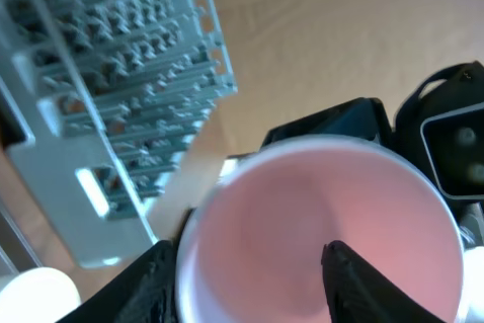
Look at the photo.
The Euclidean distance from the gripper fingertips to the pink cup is 4.2 centimeters.
